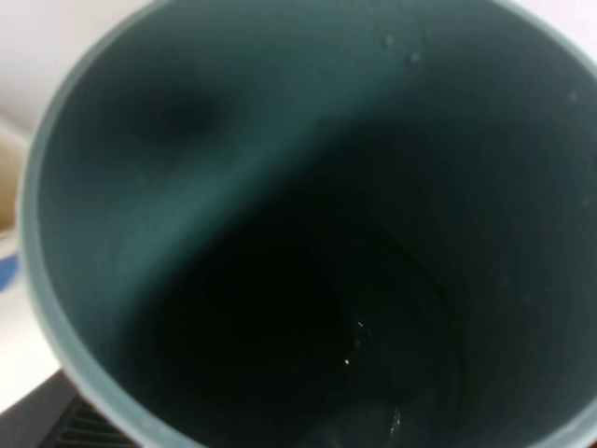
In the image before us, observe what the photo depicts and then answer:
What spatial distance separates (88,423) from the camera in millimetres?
88

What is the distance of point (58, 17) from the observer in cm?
46.2

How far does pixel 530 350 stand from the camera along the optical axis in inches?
3.94

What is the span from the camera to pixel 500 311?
114 mm

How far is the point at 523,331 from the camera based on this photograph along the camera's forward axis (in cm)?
10.5

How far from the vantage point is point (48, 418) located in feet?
0.264
